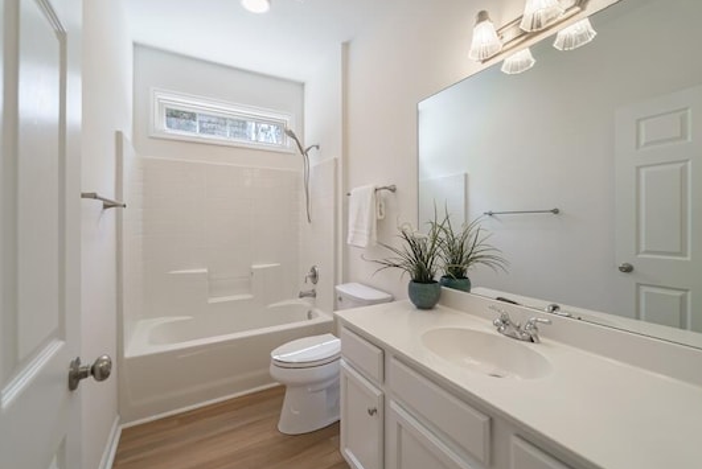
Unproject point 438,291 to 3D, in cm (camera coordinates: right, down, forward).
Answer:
(43, 27, 151)

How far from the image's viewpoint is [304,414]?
1851 millimetres

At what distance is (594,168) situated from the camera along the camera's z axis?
107 cm

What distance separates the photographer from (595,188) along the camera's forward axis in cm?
107

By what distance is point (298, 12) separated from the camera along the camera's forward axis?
199cm

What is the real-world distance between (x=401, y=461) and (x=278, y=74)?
311 centimetres

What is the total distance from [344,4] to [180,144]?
181cm

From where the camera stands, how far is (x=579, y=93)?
43.4 inches

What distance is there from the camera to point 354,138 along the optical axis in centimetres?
235

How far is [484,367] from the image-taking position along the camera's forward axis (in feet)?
3.96

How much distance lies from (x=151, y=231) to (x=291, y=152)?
1.47m

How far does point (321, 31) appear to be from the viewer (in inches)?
86.7

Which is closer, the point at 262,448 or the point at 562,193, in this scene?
the point at 562,193

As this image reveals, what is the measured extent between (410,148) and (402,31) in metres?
0.76

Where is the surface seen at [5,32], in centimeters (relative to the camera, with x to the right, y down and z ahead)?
(-50, -30, 43)

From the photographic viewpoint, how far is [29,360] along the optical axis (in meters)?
0.54

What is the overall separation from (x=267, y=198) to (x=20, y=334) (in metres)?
2.63

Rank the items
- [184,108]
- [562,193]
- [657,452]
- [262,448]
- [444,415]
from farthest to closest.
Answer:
1. [184,108]
2. [262,448]
3. [562,193]
4. [444,415]
5. [657,452]

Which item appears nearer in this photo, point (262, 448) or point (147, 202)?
point (262, 448)

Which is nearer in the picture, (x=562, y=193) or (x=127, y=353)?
(x=562, y=193)

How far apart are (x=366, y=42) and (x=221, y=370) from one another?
2546 millimetres

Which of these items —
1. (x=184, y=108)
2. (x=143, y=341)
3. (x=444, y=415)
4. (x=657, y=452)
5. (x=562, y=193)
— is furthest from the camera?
(x=184, y=108)

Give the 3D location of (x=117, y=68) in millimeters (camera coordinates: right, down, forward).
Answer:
(-1429, -1027, 1823)
